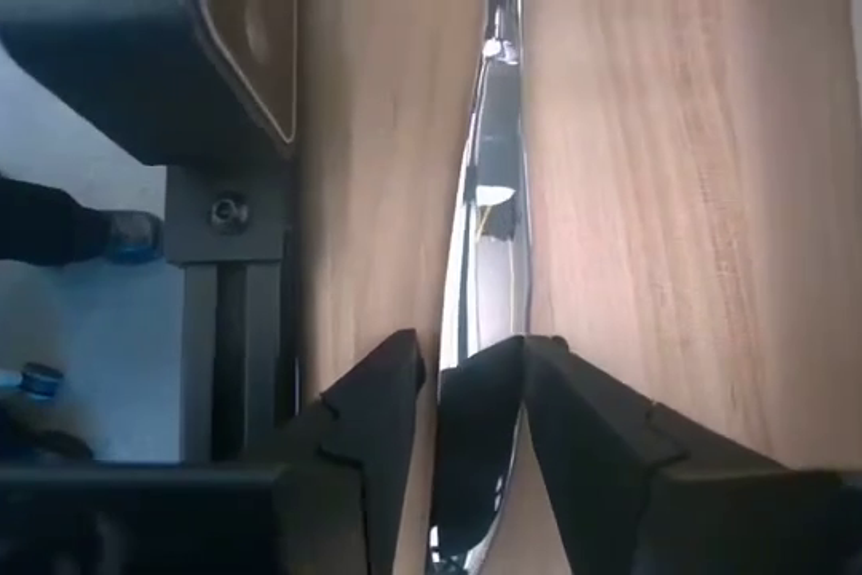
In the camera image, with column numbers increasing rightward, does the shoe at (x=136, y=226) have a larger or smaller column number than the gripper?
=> smaller
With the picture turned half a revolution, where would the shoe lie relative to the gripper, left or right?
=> right
